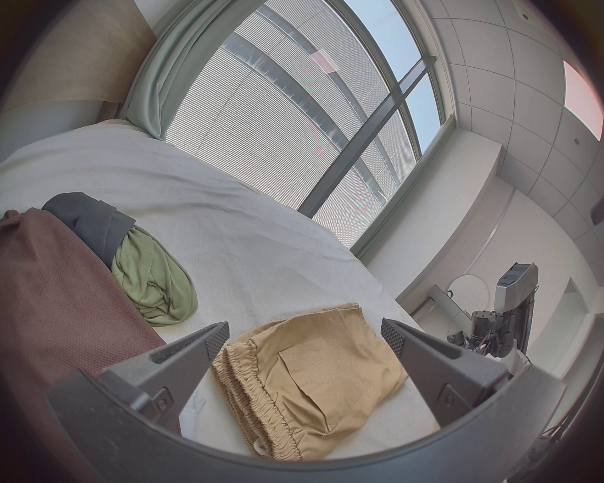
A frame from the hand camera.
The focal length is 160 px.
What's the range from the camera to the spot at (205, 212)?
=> Approximately 40.1 centimeters
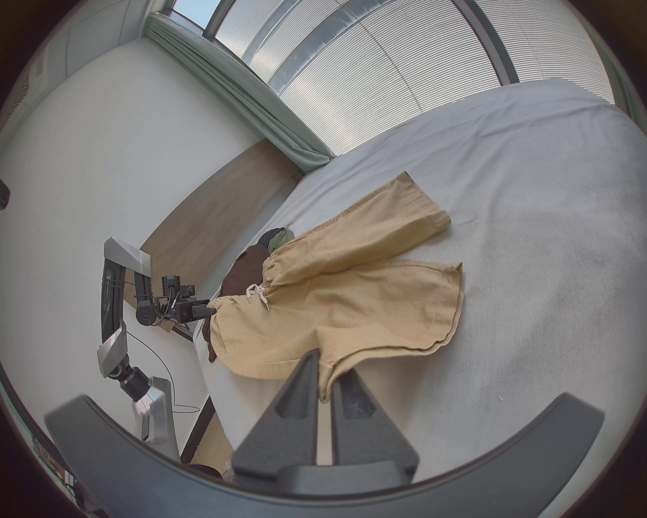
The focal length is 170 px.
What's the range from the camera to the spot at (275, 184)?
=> Approximately 125.1 centimeters
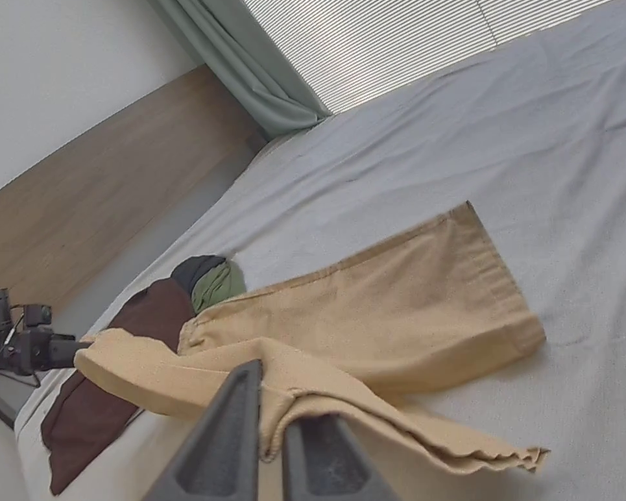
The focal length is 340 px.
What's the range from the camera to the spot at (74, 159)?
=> Approximately 88.8 centimeters
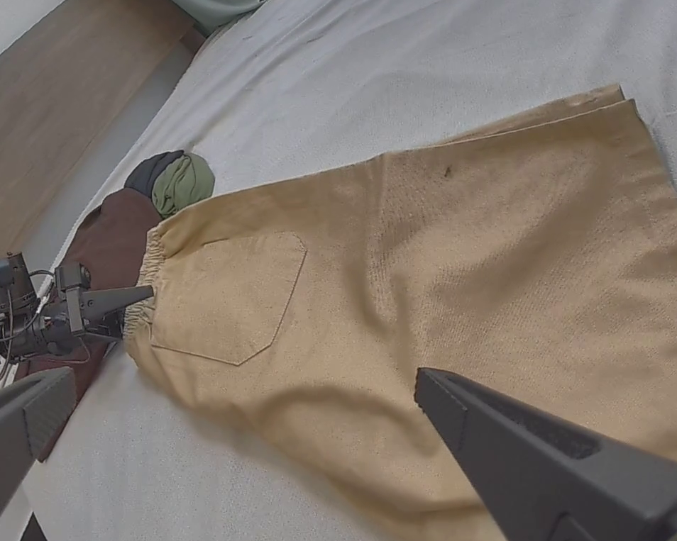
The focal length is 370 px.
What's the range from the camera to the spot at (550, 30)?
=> Approximately 28.8 centimeters
